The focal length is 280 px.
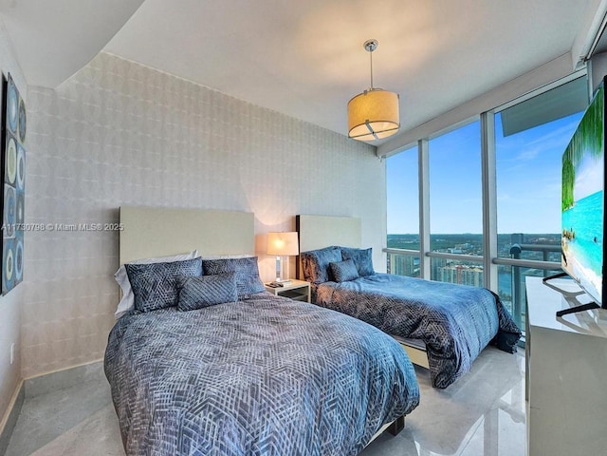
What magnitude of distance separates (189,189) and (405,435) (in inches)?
111

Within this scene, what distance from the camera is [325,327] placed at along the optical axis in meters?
1.72

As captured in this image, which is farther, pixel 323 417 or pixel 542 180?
pixel 542 180

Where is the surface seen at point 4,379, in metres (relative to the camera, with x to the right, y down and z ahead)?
(-1.88, 0.95, 1.75)

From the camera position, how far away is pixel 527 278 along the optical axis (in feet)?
6.49

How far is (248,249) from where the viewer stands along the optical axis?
332cm

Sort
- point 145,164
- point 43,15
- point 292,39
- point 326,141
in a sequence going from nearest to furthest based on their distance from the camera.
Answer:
point 43,15 < point 292,39 < point 145,164 < point 326,141

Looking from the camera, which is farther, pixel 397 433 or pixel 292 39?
pixel 292 39

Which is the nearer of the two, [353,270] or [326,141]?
[353,270]

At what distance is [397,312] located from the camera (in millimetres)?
2541

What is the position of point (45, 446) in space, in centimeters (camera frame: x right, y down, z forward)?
(-155, 130, 166)

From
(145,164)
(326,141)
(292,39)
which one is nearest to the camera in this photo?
(292,39)

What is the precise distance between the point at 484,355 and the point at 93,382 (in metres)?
3.64

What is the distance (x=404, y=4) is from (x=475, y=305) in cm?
255

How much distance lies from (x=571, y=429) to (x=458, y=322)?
1.33m

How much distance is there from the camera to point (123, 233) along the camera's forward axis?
250 centimetres

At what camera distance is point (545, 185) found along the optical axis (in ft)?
9.71

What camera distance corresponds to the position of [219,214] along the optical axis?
3100 millimetres

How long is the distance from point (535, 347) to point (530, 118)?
124 inches

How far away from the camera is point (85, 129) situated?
7.91 feet

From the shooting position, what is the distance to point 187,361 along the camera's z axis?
1.30m

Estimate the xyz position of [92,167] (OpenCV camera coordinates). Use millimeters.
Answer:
(-1848, -528, 2432)

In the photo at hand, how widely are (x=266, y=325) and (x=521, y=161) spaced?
3364 mm
